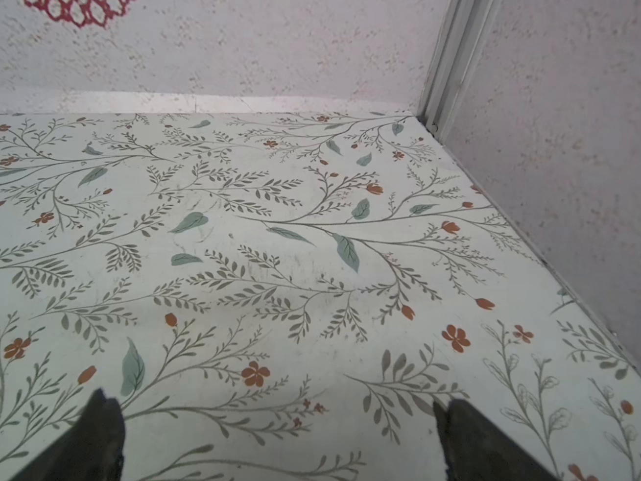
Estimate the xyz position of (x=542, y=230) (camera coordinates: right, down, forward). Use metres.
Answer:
(0.224, -0.010, 0.362)

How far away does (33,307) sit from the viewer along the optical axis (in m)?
0.19

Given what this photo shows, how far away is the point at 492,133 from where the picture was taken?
0.42m

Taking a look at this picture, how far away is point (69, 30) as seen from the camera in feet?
1.16

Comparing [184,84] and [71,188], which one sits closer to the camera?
[71,188]

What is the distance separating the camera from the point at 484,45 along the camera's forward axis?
42.3 cm

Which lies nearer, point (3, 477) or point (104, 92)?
point (3, 477)

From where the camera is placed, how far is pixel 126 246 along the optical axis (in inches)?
9.24

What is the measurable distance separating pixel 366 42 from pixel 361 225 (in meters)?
0.28

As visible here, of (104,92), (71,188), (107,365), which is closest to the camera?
(107,365)

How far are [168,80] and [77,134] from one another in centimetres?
13.7

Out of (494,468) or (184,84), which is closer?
(494,468)

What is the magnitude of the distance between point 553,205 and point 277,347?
310mm

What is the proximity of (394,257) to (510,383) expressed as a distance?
10.2cm

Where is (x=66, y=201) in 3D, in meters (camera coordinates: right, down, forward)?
(-0.219, -0.031, 0.259)

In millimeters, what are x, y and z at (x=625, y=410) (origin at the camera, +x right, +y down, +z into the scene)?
(166, 87, 203)

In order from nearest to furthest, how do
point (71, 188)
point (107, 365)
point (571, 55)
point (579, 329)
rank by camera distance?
1. point (107, 365)
2. point (579, 329)
3. point (71, 188)
4. point (571, 55)

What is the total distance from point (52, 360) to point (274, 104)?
0.38 m

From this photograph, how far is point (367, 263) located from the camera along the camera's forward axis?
25.5 cm

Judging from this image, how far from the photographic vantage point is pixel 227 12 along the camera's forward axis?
380 mm

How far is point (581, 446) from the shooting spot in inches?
7.31

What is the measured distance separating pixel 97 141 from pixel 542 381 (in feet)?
1.39

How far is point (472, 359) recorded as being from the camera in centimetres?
21.1
